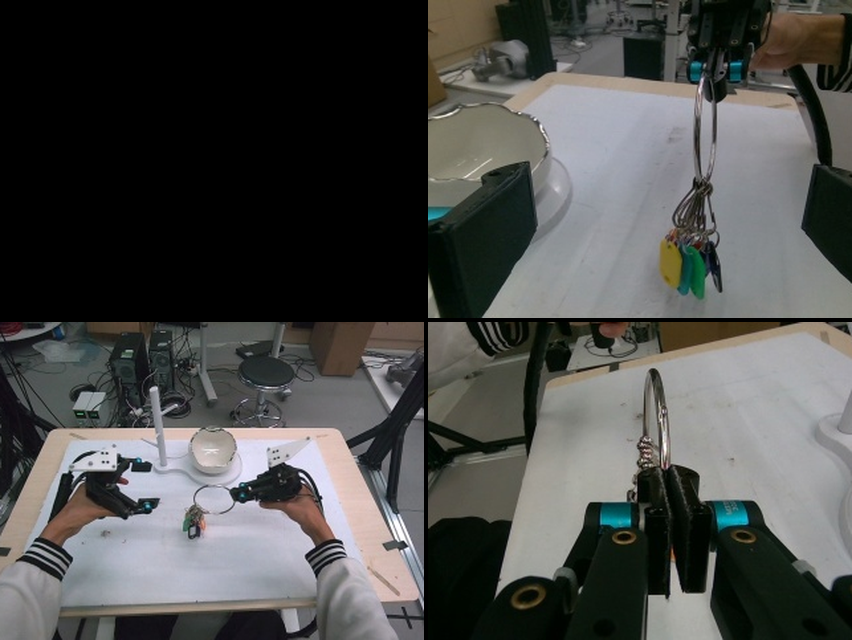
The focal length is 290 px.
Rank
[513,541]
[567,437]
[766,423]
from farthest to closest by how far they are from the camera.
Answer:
[567,437] → [766,423] → [513,541]

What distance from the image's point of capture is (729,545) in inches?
2.68

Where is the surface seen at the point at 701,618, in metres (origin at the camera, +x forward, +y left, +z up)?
(0.218, -0.047, -0.104)

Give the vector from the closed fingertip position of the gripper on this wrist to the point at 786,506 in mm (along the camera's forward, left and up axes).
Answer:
(165, -134, -16)

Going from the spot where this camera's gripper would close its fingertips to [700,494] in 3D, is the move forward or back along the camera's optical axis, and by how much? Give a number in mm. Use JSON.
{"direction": "forward", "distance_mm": 193}

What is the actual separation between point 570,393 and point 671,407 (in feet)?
0.69

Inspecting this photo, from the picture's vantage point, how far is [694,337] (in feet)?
5.78

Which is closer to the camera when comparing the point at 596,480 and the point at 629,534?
the point at 629,534

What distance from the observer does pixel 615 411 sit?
458mm

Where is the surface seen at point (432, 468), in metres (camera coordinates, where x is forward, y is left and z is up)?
(1.597, 1.175, 0.071)

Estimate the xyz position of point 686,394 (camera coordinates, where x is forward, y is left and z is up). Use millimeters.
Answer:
(458, -75, 138)

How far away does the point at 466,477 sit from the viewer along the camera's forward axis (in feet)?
5.04

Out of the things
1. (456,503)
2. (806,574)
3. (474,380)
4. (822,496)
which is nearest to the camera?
(806,574)

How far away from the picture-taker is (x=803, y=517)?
0.872ft

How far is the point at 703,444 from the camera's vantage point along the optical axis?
36.4 centimetres

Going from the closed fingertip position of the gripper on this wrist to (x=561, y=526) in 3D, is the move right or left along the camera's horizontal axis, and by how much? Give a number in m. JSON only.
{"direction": "left", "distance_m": 0.092}

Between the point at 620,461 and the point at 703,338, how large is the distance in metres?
1.69

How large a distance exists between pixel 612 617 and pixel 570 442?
38.9 centimetres

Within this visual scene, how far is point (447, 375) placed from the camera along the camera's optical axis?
1.130 feet

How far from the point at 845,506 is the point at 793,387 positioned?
23.7 centimetres

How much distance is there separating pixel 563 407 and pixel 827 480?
15.86 inches

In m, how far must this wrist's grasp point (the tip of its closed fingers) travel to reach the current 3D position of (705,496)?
0.20

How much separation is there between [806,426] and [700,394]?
6.34 inches

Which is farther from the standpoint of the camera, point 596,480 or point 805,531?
point 596,480

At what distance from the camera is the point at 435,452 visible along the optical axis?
5.142 ft

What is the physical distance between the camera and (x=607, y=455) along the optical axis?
38.2 cm

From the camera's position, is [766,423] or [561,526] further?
[766,423]
